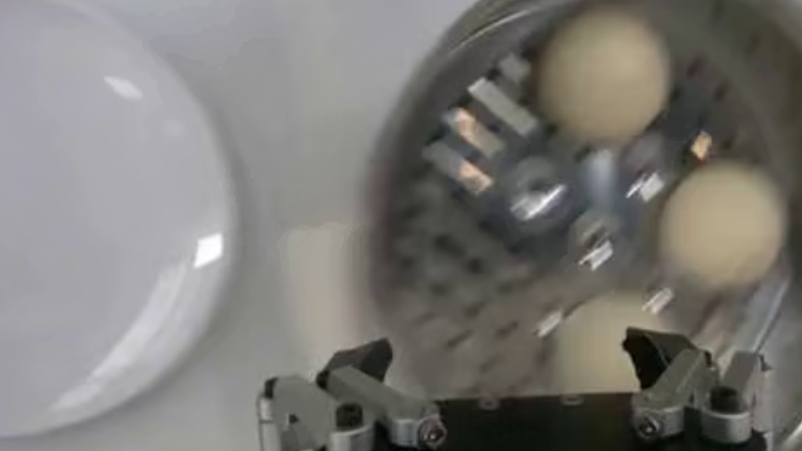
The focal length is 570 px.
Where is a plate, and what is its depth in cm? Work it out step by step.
Position in the image: (80, 214)
Edges: (78, 6), (78, 422)
Apparent size = 422 − 6 = 416 px
Actual size ≈ 30.9 cm
Depth = focal length × actual size ÷ apparent size = 570 × 30.9 ÷ 416 = 42.3 cm
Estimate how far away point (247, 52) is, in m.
0.45
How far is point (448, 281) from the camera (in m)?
0.34
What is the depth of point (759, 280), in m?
0.39
